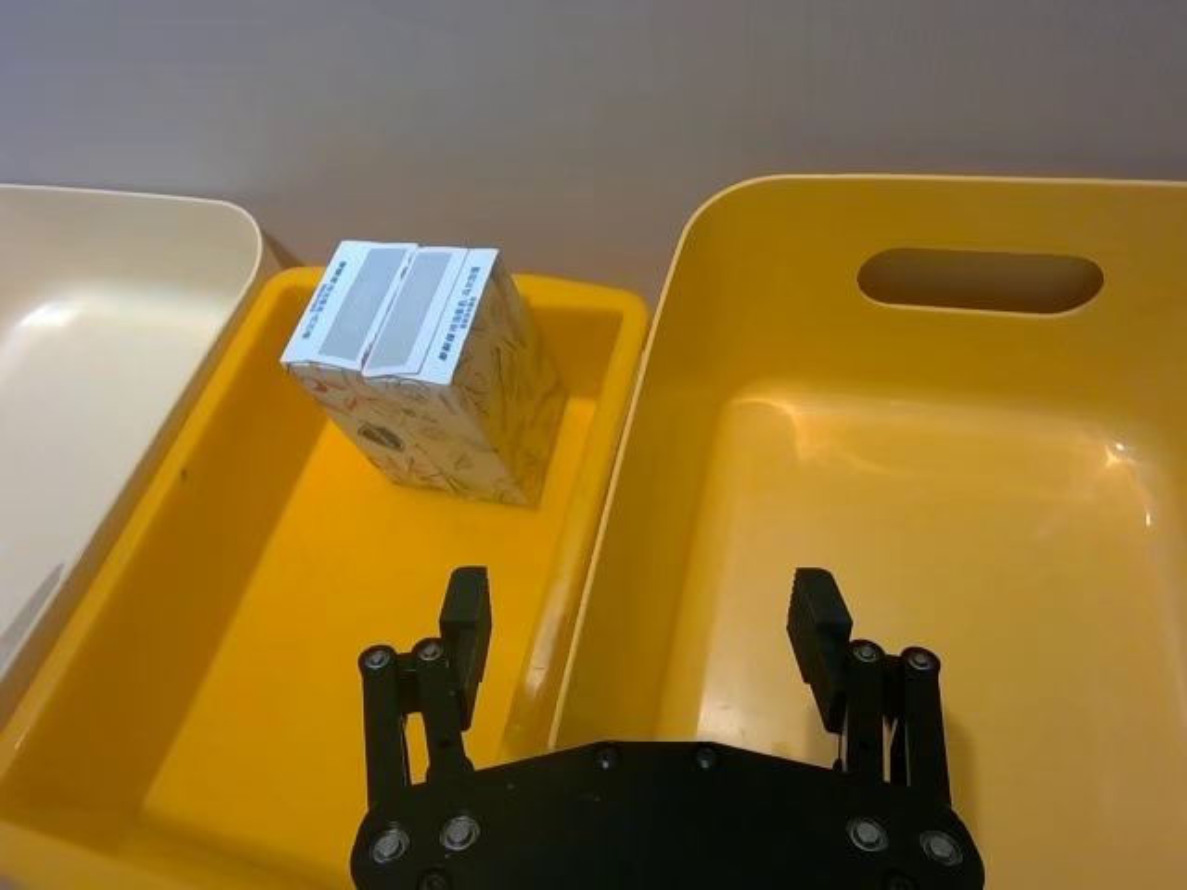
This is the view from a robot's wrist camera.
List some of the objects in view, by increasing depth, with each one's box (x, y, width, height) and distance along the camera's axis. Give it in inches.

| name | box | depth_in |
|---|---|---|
| patterned cardboard box | [364, 248, 202, 256] | 9.7 |
| patterned cardboard box | [282, 241, 167, 249] | 10.2 |
| yellow plastic bin | [0, 269, 645, 621] | 12.0 |
| yellow plastic bin | [555, 176, 632, 714] | 12.3 |

